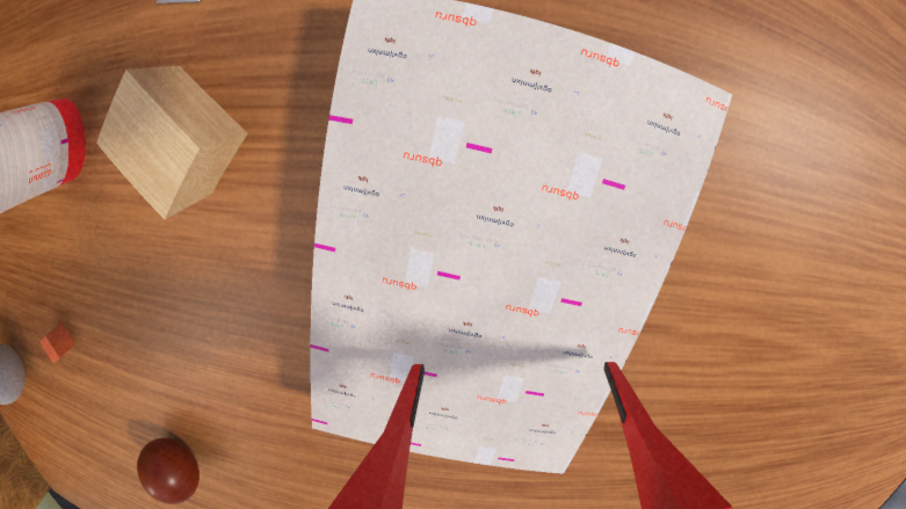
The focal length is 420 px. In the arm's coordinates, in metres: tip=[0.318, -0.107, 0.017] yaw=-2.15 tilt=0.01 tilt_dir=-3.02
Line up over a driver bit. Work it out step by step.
Driver bit: at (179, 0)
Where the gripper would land: (514, 353)
Error right in the picture ≈ -0.161 m
Error up in the picture ≈ 0.169 m
Picture right, in the arm's axes = (cos(yaw), sin(yaw)) = (cos(-2.15), sin(-2.15)) = (-0.547, -0.837)
Picture up, in the arm's axes = (-sin(yaw), cos(yaw)) = (0.837, -0.547)
Move = error right × picture right + error up × picture up = -0.161 × (-0.547, -0.837) + 0.169 × (0.837, -0.547) = (0.230, 0.042) m
Target = tip + move = (0.318, -0.107) + (0.230, 0.042) = (0.548, -0.065) m
Length of the move = √(0.230² + 0.042²) = 0.234 m
Lined up to begin with (within 0.02 m)? 0.234 ≥ 0.02, so no
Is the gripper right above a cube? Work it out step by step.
Cube: at (57, 342)
Where the gripper would land: (514, 353)
Error right in the picture ≈ -0.366 m
Error up in the picture ≈ -0.035 m (measured parallel to the ground, though from here the point appears above the landing spot)
Picture right, in the arm's axes = (cos(yaw), sin(yaw)) = (cos(-2.15), sin(-2.15)) = (-0.547, -0.837)
Picture up, in the arm's axes = (-sin(yaw), cos(yaw)) = (0.837, -0.547)
Move = error right × picture right + error up × picture up = -0.366 × (-0.547, -0.837) + (-0.035) × (0.837, -0.547) = (0.171, 0.325) m
Target = tip + move = (0.318, -0.107) + (0.171, 0.325) = (0.489, 0.218) m
Length of the move = √(0.171² + 0.325²) = 0.367 m
Lined up (within 0.02 m)? 0.367 ≥ 0.02, so no
